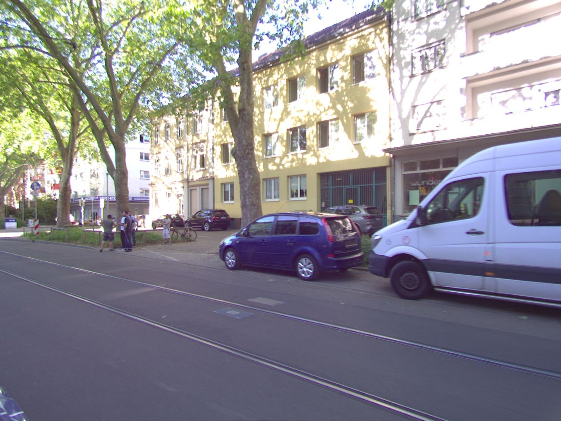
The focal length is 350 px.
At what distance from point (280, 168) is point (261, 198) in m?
13.3

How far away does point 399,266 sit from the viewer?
22.9 feet

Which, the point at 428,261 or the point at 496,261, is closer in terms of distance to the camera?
the point at 496,261

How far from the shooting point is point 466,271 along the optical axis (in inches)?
227

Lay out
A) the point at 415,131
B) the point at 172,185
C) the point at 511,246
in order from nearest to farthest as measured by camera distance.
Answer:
the point at 511,246 < the point at 415,131 < the point at 172,185

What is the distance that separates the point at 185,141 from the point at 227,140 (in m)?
6.60

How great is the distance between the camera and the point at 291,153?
2542cm

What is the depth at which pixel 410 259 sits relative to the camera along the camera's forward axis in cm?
668

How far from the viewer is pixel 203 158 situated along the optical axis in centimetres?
3696

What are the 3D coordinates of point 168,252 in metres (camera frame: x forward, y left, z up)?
(14.57, 4.75, -1.71)

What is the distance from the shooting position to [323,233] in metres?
7.93

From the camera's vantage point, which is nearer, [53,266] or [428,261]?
[428,261]

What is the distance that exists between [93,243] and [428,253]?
17589mm

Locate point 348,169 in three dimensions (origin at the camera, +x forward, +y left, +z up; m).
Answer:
(22.47, -4.30, 2.56)

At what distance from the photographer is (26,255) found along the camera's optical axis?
13.2m

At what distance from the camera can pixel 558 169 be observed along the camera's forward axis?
4996 mm

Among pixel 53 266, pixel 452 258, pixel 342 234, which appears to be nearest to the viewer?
pixel 452 258

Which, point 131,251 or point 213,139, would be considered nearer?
point 131,251

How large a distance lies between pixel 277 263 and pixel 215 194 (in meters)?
23.6

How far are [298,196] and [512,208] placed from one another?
21.7m

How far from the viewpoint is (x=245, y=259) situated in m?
9.47

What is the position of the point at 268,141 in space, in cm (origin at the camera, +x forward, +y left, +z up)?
(2751, 95, 528)

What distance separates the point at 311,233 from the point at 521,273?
4.00m
